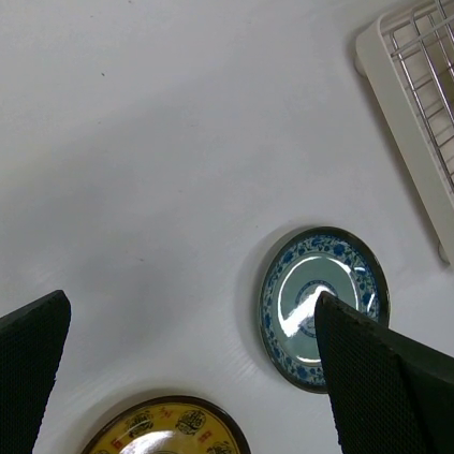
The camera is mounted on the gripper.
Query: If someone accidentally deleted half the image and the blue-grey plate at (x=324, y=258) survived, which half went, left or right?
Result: Left.
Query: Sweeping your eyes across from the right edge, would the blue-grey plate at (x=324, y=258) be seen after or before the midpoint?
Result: Before.
